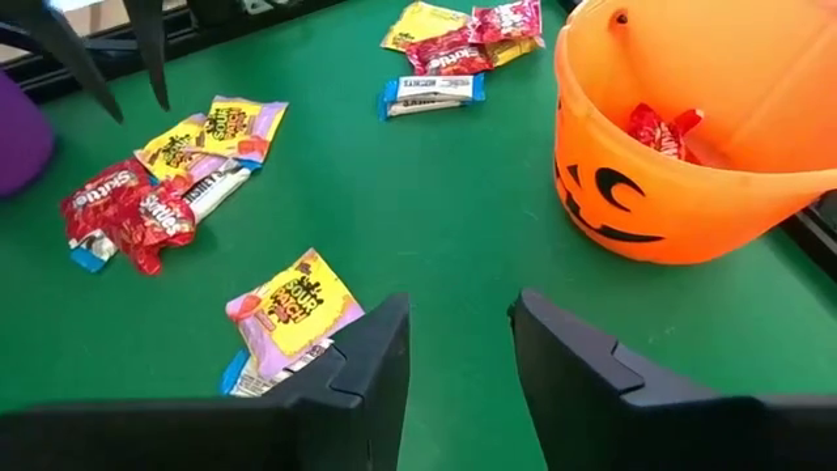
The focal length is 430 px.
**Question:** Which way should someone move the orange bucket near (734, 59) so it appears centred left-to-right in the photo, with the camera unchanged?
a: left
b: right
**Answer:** a

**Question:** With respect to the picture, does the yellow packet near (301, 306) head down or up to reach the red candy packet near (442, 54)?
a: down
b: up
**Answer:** b

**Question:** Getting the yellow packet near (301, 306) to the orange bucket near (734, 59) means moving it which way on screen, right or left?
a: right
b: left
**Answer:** a

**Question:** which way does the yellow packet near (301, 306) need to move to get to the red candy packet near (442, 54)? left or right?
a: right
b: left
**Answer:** a

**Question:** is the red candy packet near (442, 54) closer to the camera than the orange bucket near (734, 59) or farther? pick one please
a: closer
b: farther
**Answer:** b

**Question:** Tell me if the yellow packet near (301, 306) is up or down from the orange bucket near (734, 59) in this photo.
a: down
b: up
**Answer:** a

